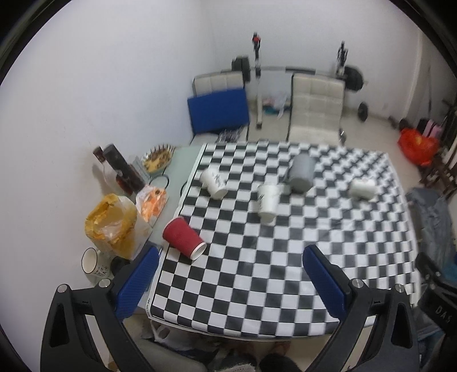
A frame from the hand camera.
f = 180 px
Operator: Is the white printed cup @ (211,180) narrow enough to fit in a gripper that opens to 11 cm? Answer yes or no.
Robot: Yes
Operator: The red cup @ (181,237) remains still. In the picture, must the white printed cup @ (211,180) travel down or up to get to it?
Robot: down
